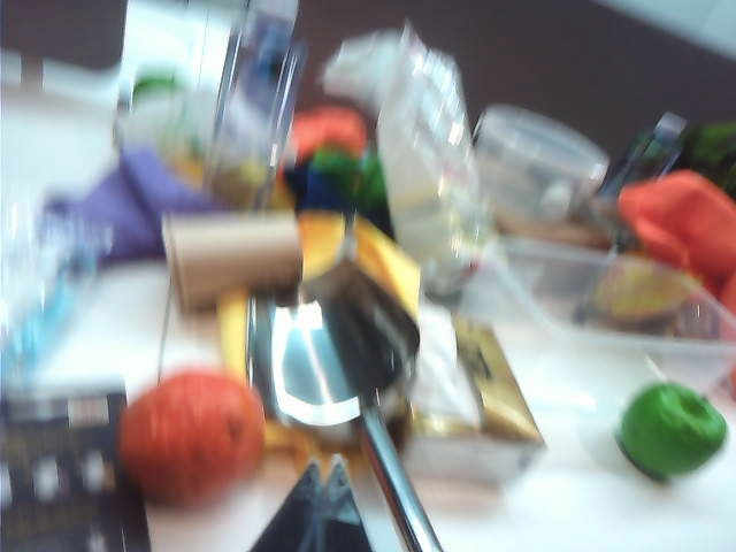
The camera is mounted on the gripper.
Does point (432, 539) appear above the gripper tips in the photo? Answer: No.
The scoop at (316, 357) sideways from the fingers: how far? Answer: It comes to 4.1 centimeters to the left.
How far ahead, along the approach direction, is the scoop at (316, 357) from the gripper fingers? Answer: Approximately 21.9 centimeters.
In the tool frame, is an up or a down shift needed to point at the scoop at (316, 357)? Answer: Shift down.
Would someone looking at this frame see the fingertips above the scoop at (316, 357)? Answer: No.
